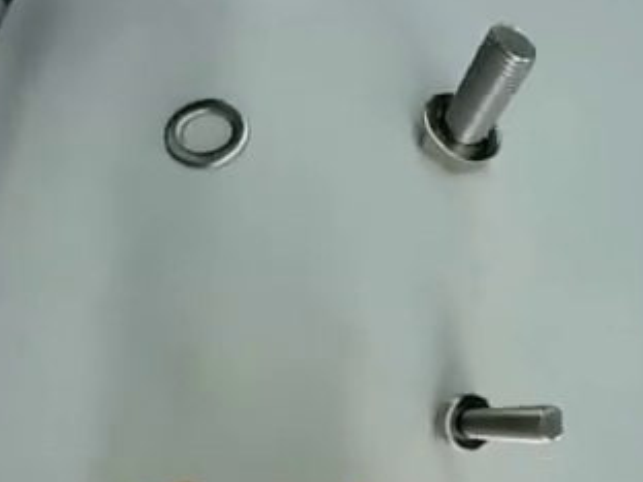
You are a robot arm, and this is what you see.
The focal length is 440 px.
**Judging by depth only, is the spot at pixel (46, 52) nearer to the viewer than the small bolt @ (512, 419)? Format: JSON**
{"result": false}

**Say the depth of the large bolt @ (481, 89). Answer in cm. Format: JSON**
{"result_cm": 14.6}

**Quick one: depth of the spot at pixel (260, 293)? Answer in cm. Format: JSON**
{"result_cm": 15.4}

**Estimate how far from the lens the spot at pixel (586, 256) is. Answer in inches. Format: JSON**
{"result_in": 7.0}

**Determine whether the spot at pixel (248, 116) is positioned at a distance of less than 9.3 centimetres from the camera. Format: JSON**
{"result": false}

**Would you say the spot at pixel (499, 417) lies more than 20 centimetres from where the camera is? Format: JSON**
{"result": false}

